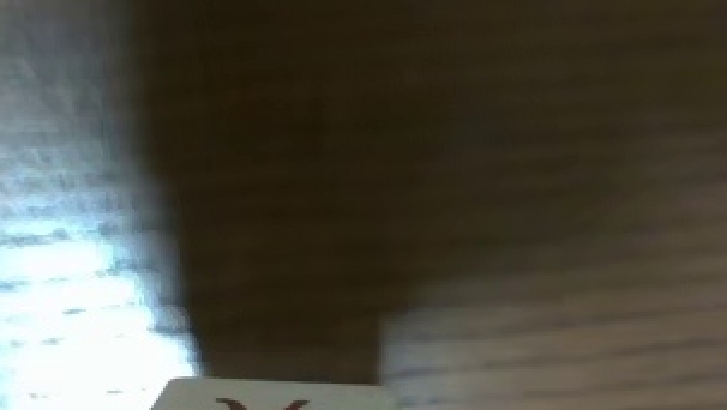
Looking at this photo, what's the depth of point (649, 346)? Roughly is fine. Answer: Maybe 12 centimeters.
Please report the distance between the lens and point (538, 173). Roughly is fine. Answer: The depth is 11 centimeters.
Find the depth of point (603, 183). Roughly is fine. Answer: About 11 centimeters from the camera.
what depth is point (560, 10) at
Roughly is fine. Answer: 11 centimeters from the camera.
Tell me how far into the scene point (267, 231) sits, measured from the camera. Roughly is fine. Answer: Looks like 11 centimeters.
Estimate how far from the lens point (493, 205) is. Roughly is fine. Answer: Roughly 11 centimeters.
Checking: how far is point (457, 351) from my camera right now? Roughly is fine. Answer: Maybe 12 centimeters.
